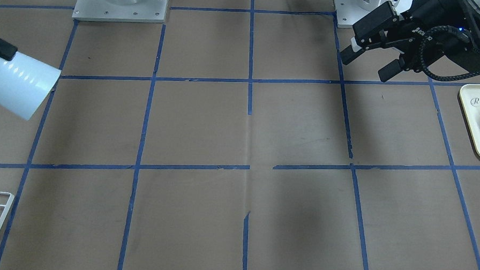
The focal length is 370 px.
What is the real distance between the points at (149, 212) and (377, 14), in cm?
61.4
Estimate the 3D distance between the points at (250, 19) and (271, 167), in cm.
45.8
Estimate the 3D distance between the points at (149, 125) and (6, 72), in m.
0.46
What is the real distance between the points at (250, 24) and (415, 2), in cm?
64.9
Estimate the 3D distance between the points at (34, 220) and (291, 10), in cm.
82.1
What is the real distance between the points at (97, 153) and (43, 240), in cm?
20.2
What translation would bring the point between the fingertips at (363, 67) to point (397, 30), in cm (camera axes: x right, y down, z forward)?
2.7, -3.9, -7.8
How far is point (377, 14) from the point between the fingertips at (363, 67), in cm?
10.7
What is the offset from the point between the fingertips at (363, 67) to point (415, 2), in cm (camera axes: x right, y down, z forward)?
4.5, -7.1, -9.4
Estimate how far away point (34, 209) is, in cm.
78.1
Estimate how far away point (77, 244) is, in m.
0.75
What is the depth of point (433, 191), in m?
0.84
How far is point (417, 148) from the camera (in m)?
0.90
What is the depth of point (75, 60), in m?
0.98
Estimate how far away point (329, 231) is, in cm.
78.9
